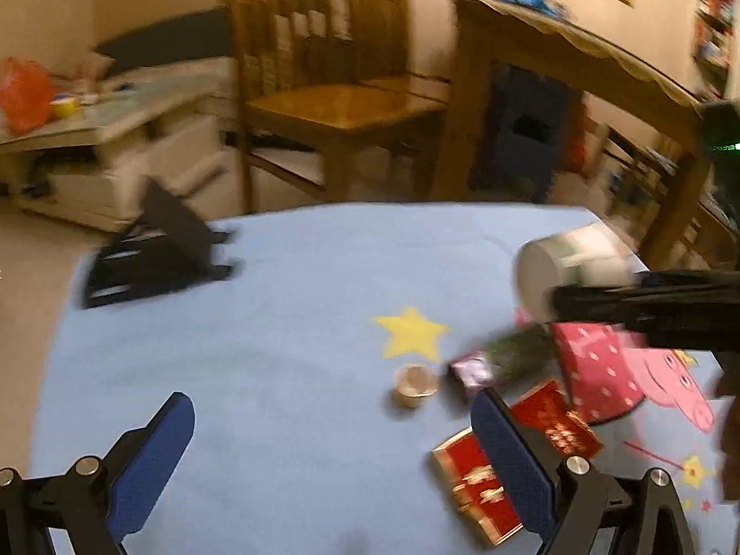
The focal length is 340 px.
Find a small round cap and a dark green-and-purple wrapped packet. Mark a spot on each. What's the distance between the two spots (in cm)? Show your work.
Small round cap: at (415, 388), depth ≈ 18.3 cm
Dark green-and-purple wrapped packet: at (501, 360), depth ≈ 19.0 cm
Offset across the image ≈ 6.0 cm
Depth offset = 19.0 - 18.3 = 0.7 cm
Straight-line distance = √(offset across the image² + depth offset²) = √(6.0² + 0.7²) = 6.0 cm
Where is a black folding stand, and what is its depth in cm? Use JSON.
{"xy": [157, 254], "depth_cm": 25.9}
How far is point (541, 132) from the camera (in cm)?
113.3
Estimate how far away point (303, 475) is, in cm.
16.0
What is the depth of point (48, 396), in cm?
17.6
